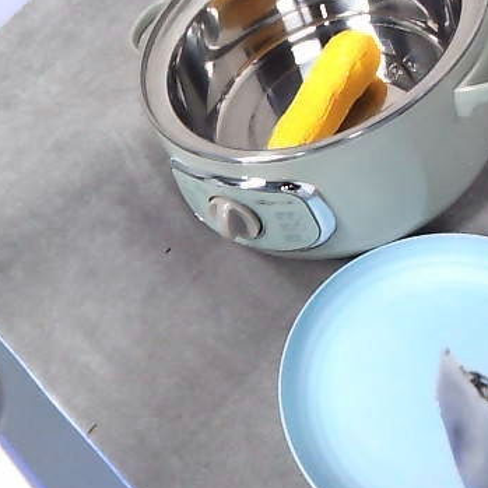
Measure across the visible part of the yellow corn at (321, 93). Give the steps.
True span ≈ 4.0 cm
Edges: (303, 81), (349, 111)
Apparent span = √((349 - 303)² + (111 - 81)²) = 55 px
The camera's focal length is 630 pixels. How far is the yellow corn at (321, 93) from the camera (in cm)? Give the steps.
Depth = focal length · true span / apparent span = 630 · 4.0 / 55 = 45.8 cm
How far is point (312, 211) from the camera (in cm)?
39.6
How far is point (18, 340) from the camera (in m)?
0.551
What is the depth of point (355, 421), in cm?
40.4
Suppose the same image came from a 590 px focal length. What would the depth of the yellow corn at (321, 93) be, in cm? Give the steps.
Depth = focal length · true span / apparent span = 590 · 4.0 / 55 = 42.9 cm
